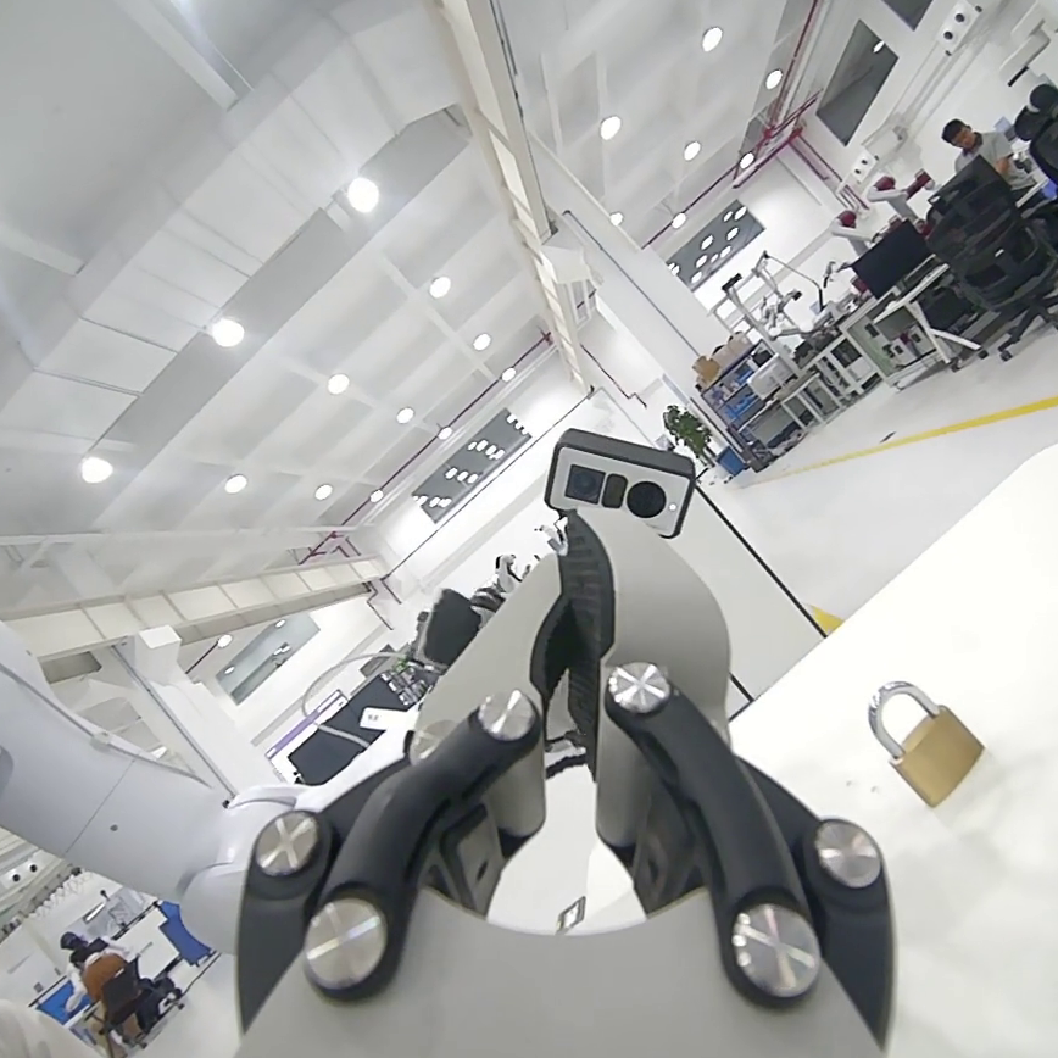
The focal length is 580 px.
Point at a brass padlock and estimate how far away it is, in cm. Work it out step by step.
Pixel: (939, 753)
Edges: (892, 763), (949, 710)
Apparent size = √((949 − 892)² + (763 − 710)²) = 78 px
Actual size ≈ 4.3 cm
Distance = focal length × actual size ÷ apparent size = 580 × 4.3 ÷ 78 = 32.0 cm
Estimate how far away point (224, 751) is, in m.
4.738
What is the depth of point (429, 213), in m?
4.144
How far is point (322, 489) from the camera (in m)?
5.936
